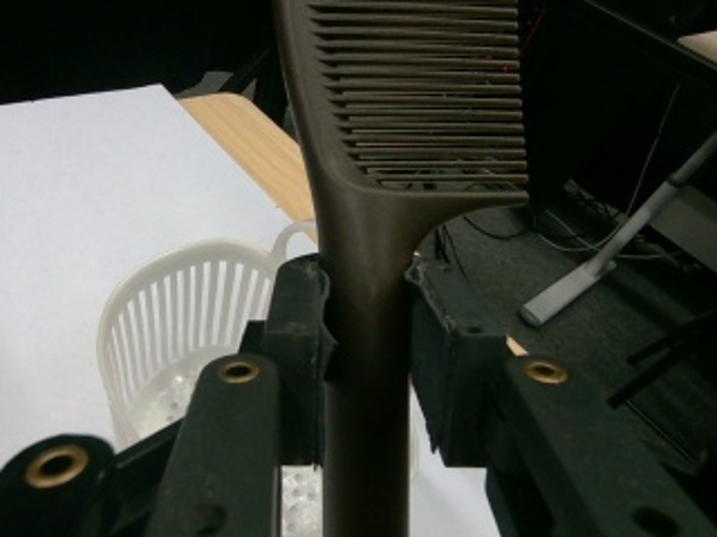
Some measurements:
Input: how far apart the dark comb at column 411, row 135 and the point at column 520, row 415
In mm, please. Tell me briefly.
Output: That's roughly 58 millimeters.
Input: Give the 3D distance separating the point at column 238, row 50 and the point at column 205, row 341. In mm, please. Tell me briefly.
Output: The distance is about 1464 millimeters.
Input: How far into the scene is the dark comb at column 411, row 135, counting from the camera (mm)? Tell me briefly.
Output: About 99 millimeters from the camera.
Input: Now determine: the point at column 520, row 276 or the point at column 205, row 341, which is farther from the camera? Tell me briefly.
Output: I think the point at column 520, row 276.
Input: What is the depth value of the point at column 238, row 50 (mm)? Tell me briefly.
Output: The point at column 238, row 50 sits about 1504 millimeters away.
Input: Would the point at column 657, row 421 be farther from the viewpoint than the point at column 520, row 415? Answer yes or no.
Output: yes
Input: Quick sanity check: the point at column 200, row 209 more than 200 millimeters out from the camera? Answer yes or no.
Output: yes
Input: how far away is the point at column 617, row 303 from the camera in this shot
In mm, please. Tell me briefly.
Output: The depth is 1525 millimeters.
